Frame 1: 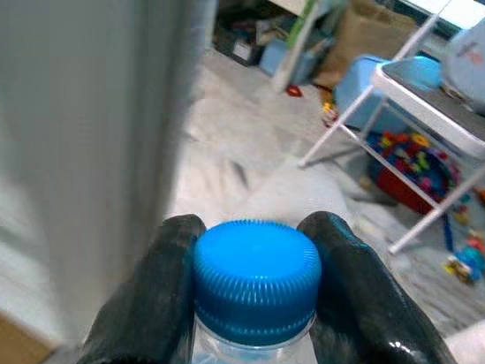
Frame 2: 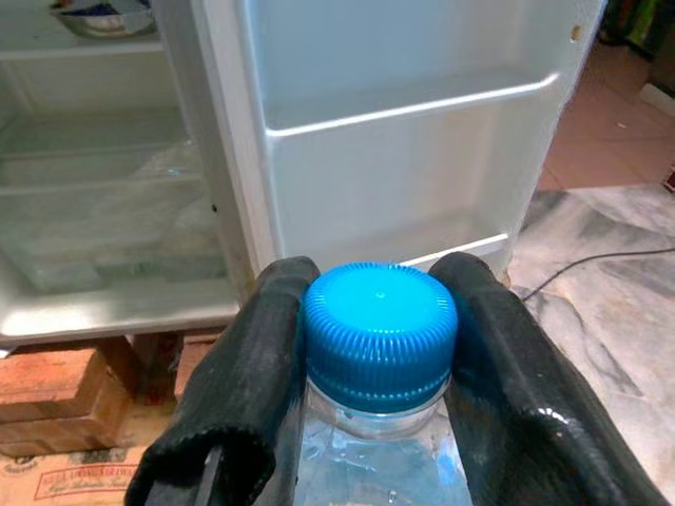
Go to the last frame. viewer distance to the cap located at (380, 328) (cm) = 7.0
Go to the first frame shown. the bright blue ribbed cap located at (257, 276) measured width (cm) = 2.5
